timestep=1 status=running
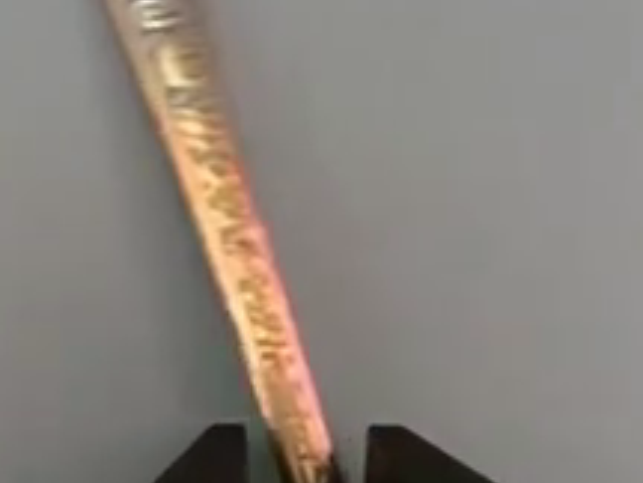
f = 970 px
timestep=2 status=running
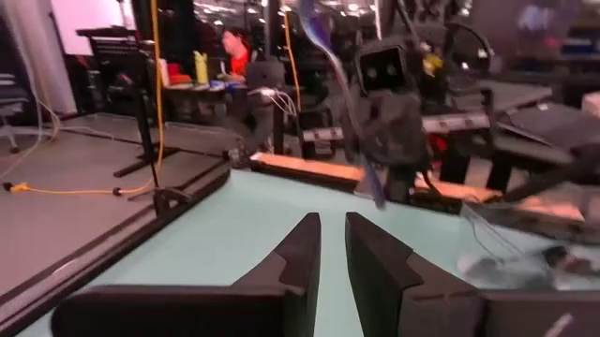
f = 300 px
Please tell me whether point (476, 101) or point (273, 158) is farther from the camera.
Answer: That would be point (273, 158).
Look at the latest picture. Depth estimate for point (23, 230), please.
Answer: Around 190.7 cm.
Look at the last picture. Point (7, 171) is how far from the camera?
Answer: 267.1 cm, roughly.
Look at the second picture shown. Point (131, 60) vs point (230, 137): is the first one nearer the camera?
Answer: Yes.
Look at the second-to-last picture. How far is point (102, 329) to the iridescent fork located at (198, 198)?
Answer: approx 1.8 cm
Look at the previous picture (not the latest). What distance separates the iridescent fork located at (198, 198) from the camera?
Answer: Depth: 10.5 cm.
